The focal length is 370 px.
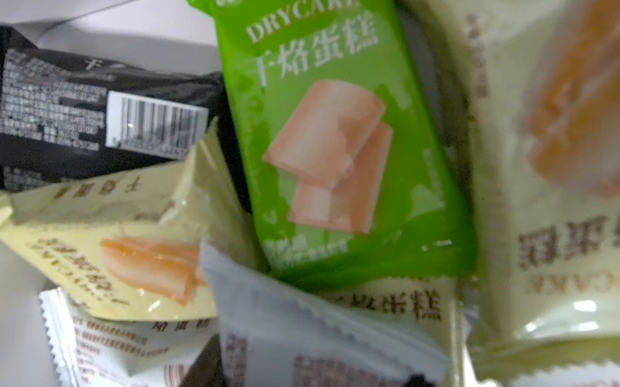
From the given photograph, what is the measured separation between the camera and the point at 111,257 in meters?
0.094

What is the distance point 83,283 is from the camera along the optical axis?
0.105 metres

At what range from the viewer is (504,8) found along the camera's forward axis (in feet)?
0.190

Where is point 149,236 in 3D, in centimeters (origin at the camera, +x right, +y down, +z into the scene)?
(-3.8, 0.9, 9.0)

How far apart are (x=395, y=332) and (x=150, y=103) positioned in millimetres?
78

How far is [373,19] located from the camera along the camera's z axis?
7.6 centimetres

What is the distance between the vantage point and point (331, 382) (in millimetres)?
75

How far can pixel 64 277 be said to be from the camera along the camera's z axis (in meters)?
0.106

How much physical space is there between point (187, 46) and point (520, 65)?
0.092 meters

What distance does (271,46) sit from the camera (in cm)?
8.1

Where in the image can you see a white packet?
(300,320)

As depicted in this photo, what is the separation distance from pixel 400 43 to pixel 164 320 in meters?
0.096

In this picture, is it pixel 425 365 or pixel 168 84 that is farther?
pixel 168 84

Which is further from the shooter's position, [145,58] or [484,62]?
[145,58]

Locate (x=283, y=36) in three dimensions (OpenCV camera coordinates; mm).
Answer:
(-6, -33, 80)

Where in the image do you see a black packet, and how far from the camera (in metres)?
[93,111], 0.099 metres

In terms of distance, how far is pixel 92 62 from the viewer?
0.355 ft

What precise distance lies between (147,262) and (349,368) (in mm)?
54

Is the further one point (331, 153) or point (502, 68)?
point (331, 153)
